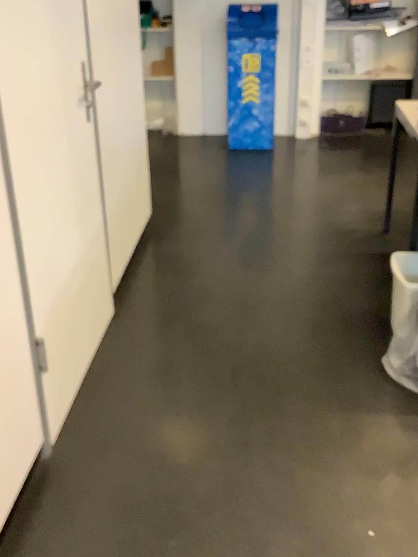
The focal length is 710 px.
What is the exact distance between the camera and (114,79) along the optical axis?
11.0ft

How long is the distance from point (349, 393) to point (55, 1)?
5.71ft

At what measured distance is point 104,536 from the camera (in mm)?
2029

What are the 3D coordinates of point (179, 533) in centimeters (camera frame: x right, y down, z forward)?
(-8, 73, 204)

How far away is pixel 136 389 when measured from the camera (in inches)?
106

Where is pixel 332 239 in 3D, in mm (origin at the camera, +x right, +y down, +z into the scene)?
(703, -220, 3996)

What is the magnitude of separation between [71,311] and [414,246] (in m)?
1.48

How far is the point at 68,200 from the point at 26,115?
499mm

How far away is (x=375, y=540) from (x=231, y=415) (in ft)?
2.32

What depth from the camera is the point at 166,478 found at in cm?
225

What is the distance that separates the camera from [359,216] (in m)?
4.32

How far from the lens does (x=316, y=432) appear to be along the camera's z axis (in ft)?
7.99

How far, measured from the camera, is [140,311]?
3.26 m

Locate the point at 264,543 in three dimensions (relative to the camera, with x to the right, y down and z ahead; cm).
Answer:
(16, 74, 200)

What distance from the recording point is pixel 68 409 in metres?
2.58

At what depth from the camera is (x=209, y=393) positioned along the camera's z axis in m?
2.67

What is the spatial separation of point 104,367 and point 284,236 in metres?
1.61
